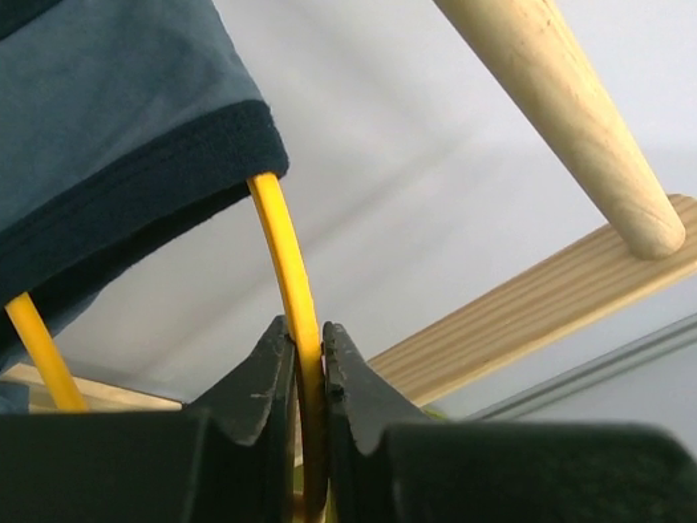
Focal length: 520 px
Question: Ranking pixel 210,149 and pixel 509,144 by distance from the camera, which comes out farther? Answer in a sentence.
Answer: Of pixel 210,149 and pixel 509,144, the more distant from the viewpoint is pixel 509,144.

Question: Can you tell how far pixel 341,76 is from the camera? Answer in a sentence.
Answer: Relative to the camera, pixel 341,76 sits at a depth of 0.348 metres.

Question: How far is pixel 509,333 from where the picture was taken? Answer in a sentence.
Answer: The camera is separated from pixel 509,333 by 0.331 metres.

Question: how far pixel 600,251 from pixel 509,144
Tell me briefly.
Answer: Straight-line distance, pixel 600,251 to pixel 509,144: 0.154 metres.

